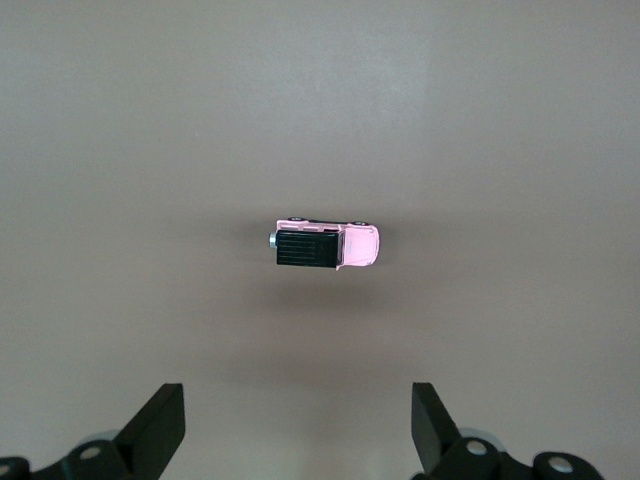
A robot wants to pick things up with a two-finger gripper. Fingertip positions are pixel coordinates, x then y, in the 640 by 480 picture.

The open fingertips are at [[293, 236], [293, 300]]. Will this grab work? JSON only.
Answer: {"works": false, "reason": "finger_hits_object"}

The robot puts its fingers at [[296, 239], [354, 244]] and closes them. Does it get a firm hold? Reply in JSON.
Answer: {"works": false, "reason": "too_narrow"}

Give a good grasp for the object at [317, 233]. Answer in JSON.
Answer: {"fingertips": [[323, 269], [326, 213]]}

